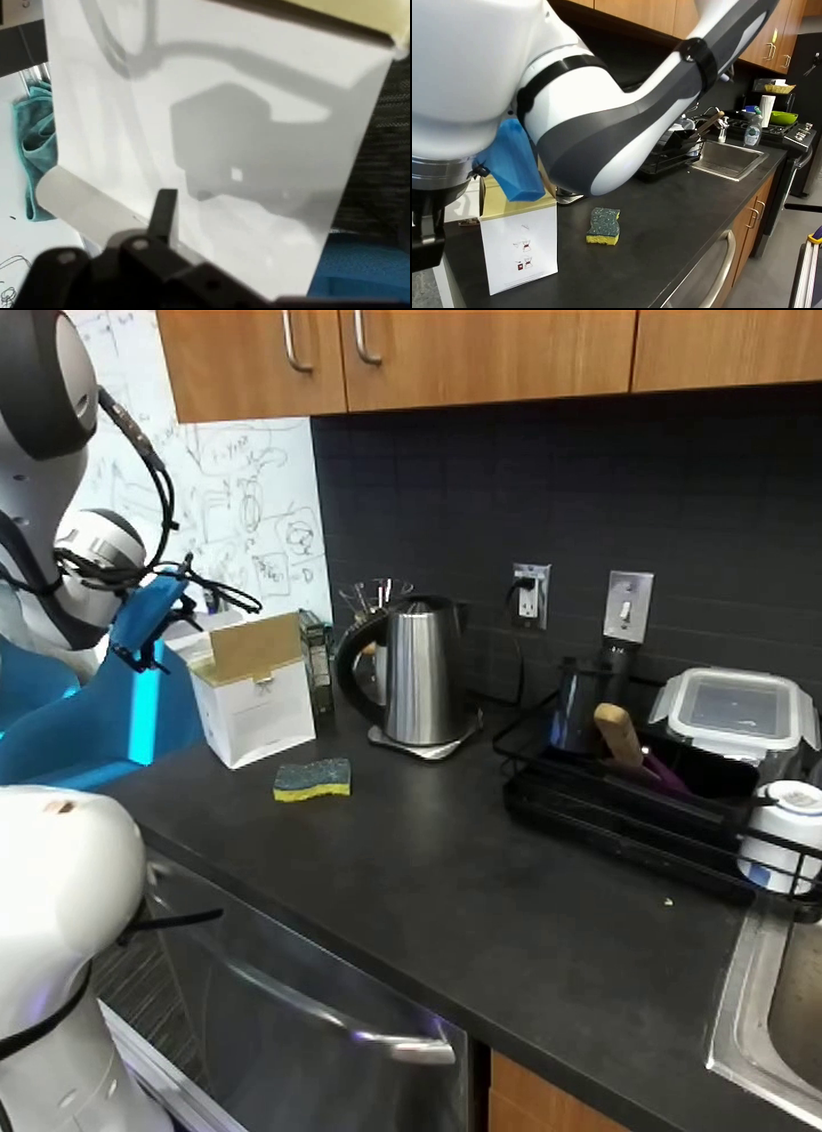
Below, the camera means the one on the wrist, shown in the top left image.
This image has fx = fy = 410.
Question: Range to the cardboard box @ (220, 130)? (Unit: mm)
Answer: The depth is 152 mm.

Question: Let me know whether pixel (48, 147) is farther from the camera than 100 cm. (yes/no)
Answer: no

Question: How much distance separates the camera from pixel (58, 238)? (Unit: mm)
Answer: It's 685 mm away.

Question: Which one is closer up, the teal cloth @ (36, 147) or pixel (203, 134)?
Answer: Going with pixel (203, 134).

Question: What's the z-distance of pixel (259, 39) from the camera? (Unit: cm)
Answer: 12.5 cm or so.

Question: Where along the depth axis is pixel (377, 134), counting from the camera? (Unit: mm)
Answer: Roughly 1252 mm from the viewpoint.

